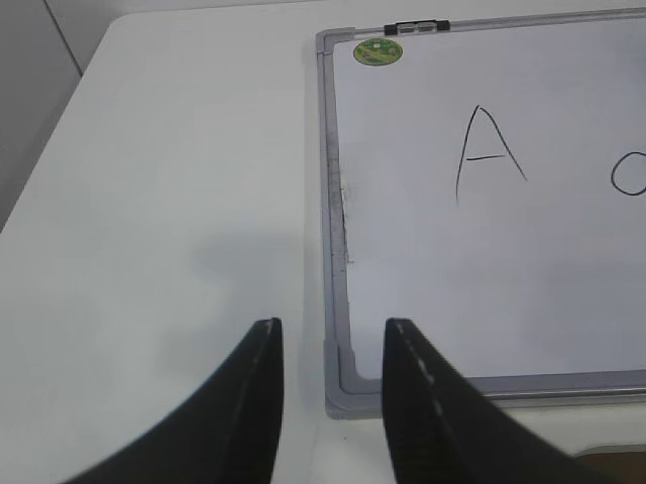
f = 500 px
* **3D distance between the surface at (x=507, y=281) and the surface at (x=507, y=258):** 2.2 centimeters.
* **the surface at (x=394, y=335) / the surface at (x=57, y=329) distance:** 34.9 centimeters.
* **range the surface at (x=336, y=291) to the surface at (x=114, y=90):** 38.5 centimeters.
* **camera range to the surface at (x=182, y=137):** 51.3 centimeters.
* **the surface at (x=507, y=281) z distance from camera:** 36.4 centimeters.
